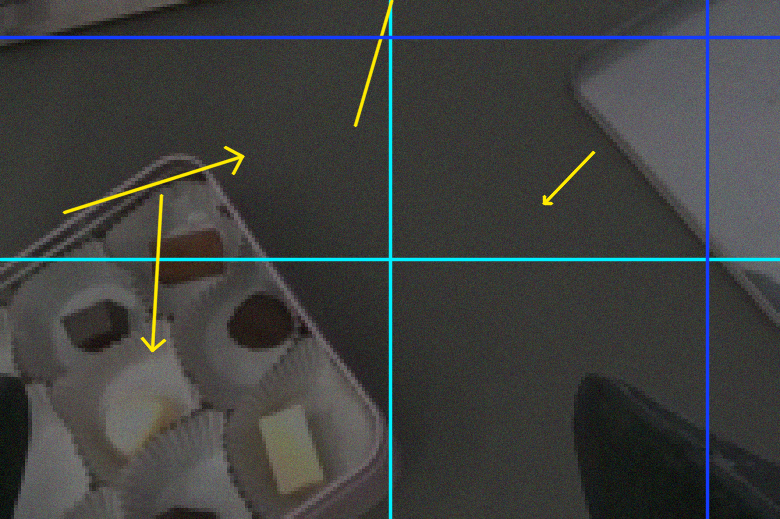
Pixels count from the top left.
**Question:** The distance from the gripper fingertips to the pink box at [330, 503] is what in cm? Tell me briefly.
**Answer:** About 23.5 centimeters.

